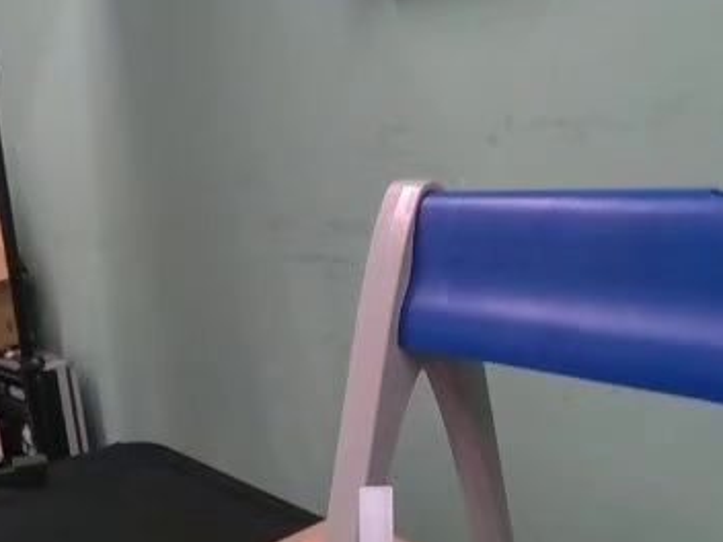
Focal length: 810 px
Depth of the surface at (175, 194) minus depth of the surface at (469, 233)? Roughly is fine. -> 96cm
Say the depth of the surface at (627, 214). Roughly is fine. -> 29cm
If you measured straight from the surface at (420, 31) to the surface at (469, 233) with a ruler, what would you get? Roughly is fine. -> 57cm
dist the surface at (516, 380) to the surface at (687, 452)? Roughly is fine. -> 18cm
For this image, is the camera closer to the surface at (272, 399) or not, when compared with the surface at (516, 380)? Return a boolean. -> False
